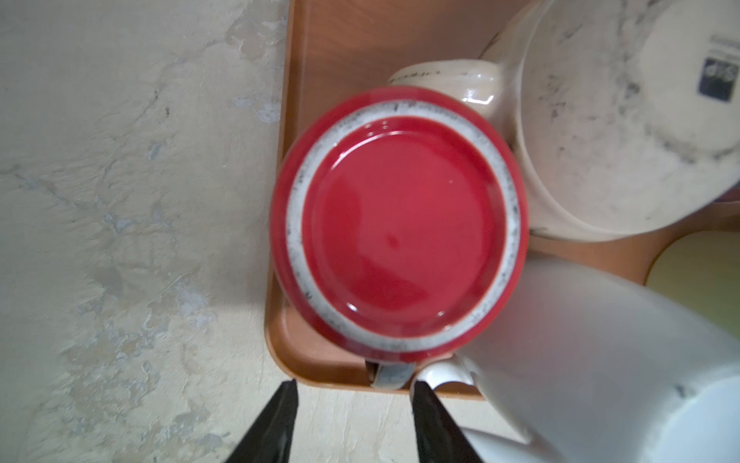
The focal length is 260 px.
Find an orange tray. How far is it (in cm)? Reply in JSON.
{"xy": [353, 41], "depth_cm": 15.5}
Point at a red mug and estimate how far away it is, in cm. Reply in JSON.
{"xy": [399, 232], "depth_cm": 8.0}
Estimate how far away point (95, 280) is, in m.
0.159
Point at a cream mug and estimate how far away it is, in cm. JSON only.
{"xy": [602, 85], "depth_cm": 7.9}
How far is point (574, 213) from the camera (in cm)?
9.4
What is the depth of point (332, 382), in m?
0.157
